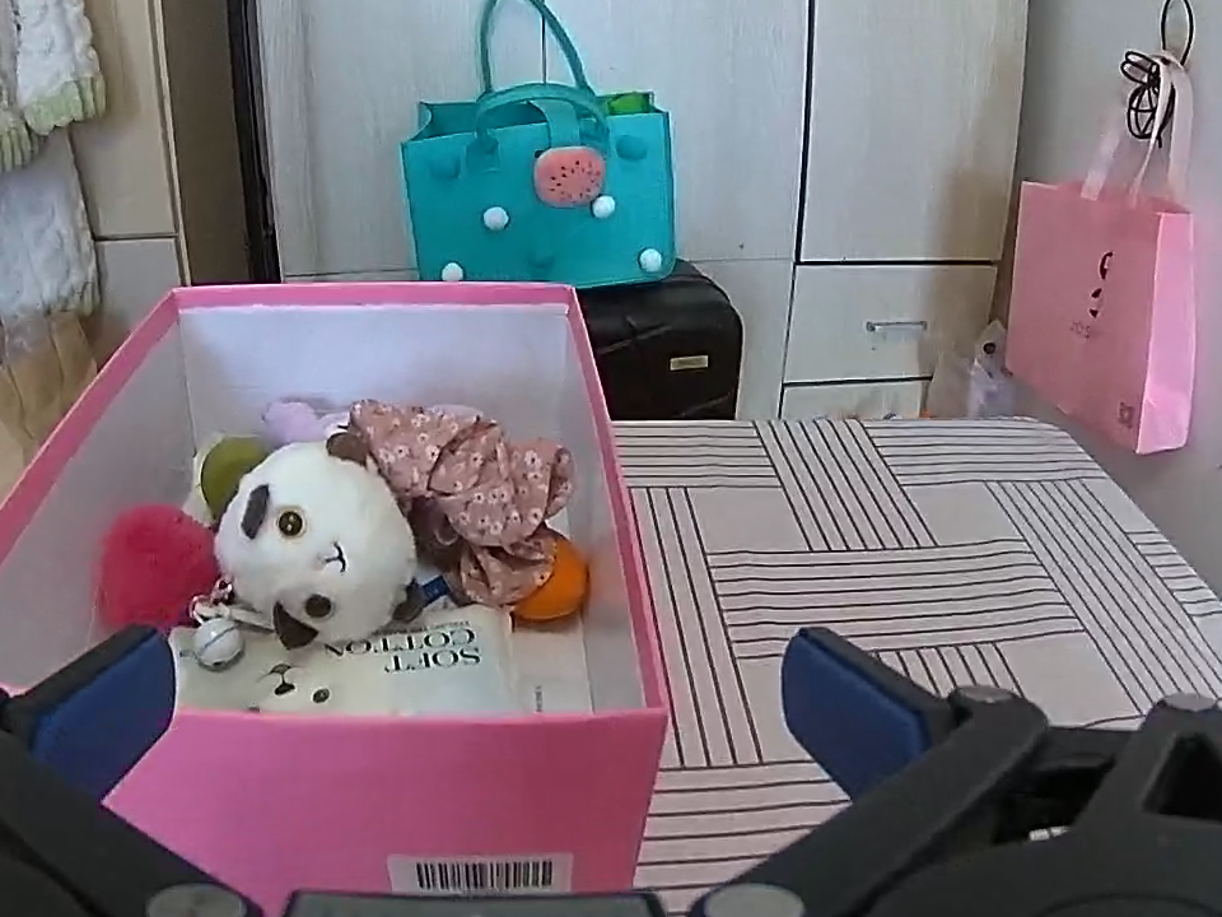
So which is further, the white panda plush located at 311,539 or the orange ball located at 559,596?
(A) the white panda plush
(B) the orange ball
B
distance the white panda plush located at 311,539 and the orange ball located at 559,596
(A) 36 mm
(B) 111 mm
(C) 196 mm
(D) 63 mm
B
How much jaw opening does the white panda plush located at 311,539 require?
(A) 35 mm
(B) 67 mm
B
